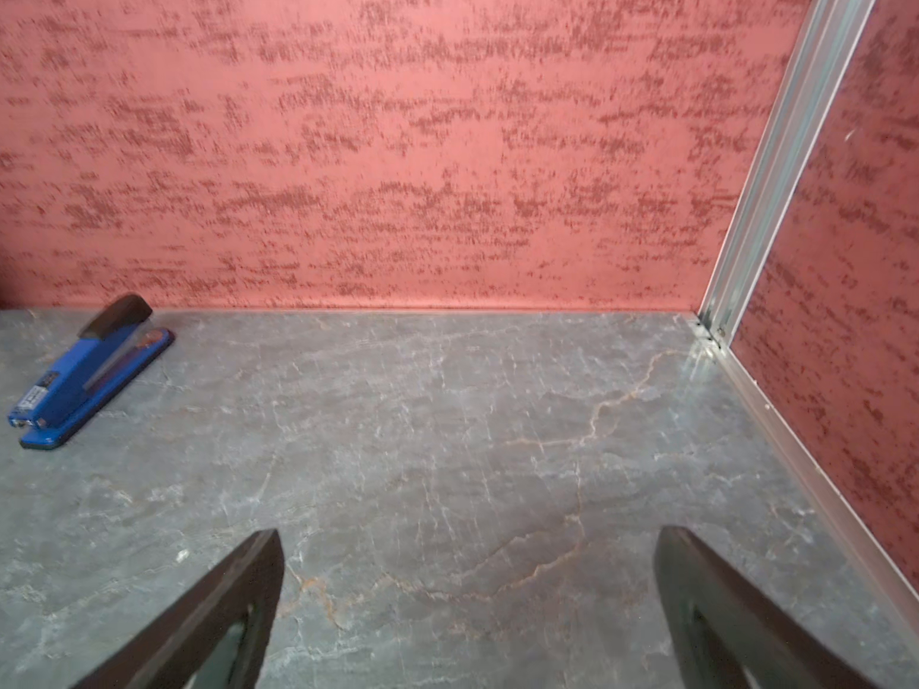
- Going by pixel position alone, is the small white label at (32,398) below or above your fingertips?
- above
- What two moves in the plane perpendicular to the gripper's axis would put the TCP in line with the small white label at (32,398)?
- 364mm left / 113mm down
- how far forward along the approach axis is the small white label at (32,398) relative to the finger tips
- 208mm
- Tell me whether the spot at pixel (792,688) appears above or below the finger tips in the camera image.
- below
